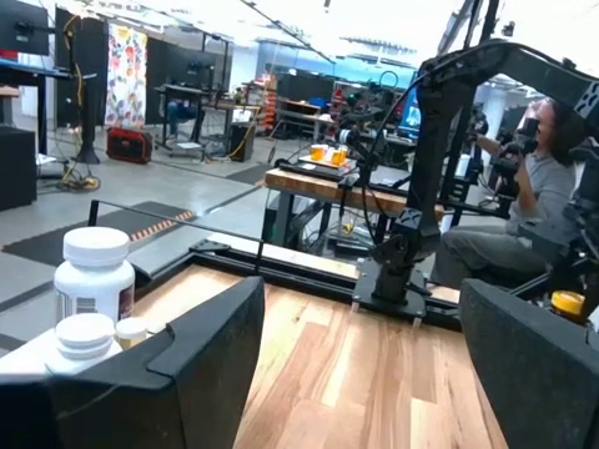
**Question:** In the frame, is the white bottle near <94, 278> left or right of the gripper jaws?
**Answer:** Left.

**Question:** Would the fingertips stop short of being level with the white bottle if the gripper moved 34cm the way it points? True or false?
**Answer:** False.

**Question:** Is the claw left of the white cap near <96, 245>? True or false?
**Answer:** False.

